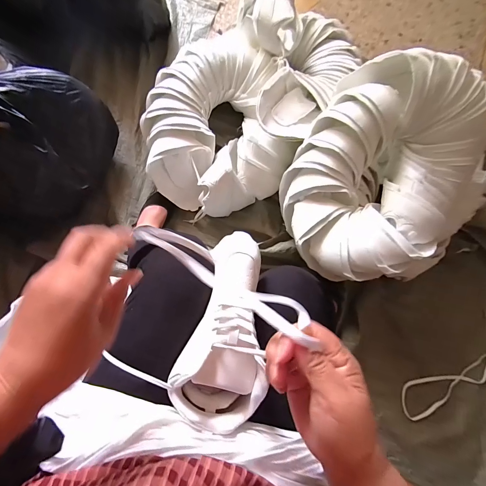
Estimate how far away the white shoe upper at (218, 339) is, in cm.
36.0
